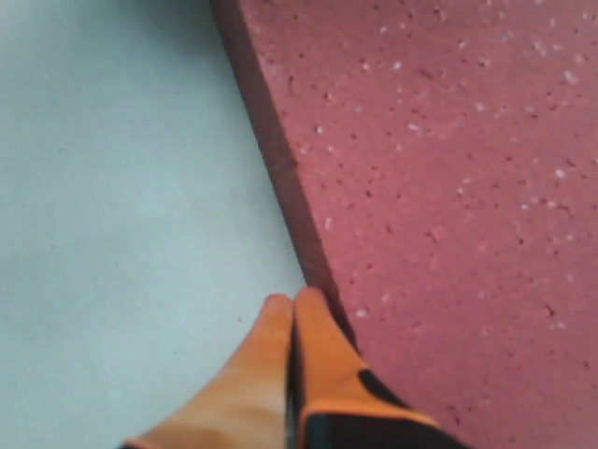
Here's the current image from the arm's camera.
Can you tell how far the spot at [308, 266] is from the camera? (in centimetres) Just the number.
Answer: 13.8
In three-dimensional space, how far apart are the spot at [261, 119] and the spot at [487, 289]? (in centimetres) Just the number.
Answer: 7.7
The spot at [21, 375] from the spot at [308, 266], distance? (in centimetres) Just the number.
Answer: 9.0
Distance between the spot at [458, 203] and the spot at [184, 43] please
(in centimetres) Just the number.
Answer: 9.9
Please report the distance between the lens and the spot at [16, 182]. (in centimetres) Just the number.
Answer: 14.1
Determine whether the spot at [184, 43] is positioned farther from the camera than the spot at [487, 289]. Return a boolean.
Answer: True
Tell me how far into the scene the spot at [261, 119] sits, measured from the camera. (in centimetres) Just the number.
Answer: 13.4
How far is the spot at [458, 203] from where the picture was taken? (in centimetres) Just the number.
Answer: 11.8
